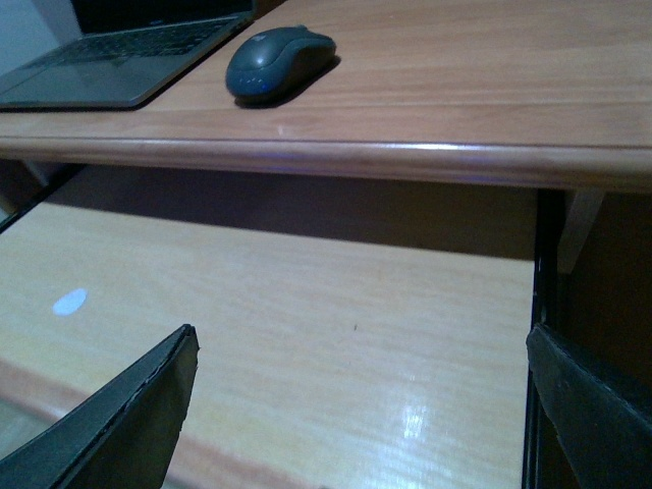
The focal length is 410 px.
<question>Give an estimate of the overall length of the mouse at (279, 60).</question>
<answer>About 3.2 inches, I think.</answer>
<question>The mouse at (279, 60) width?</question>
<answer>Roughly 1.9 inches.</answer>
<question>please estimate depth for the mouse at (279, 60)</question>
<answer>11.2 inches from the camera.</answer>
